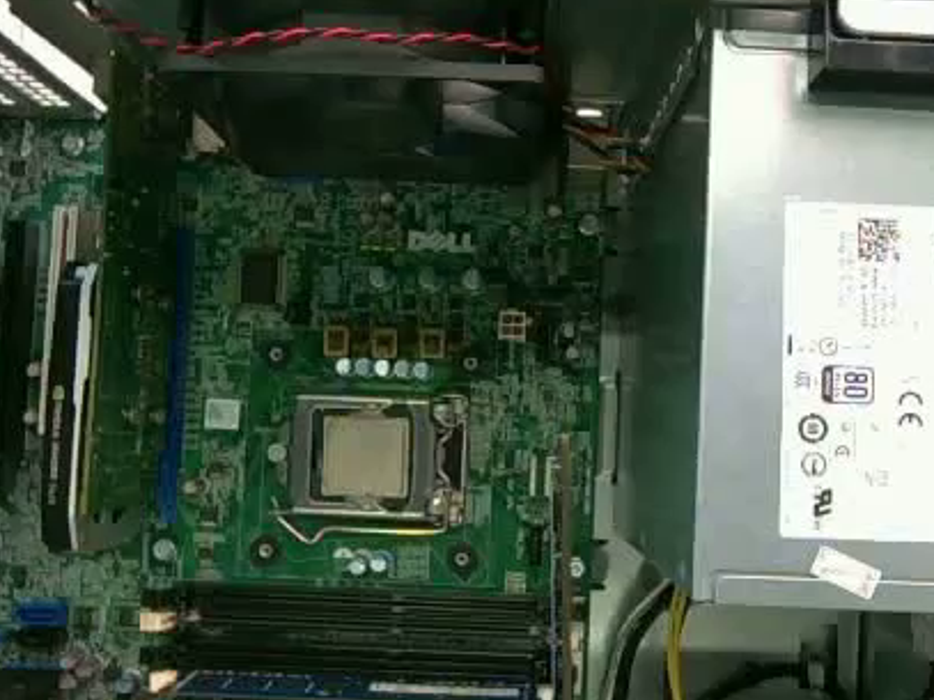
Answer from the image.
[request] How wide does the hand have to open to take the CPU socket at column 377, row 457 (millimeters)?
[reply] 46 millimeters
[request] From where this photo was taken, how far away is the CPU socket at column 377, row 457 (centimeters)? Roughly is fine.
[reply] 34 centimeters
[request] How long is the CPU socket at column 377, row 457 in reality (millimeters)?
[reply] 66 millimeters
